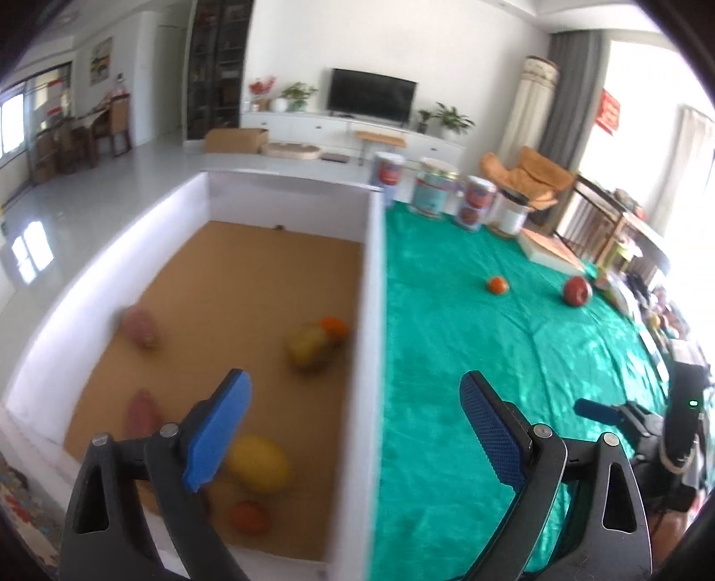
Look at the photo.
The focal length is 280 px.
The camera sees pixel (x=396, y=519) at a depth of 17.8 cm.
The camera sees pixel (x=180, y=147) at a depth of 253.1 cm.
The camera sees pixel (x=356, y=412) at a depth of 15.2 cm.
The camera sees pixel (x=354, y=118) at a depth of 244.7 cm.
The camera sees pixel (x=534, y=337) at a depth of 37.0 cm.
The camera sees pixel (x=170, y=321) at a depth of 27.6 cm.
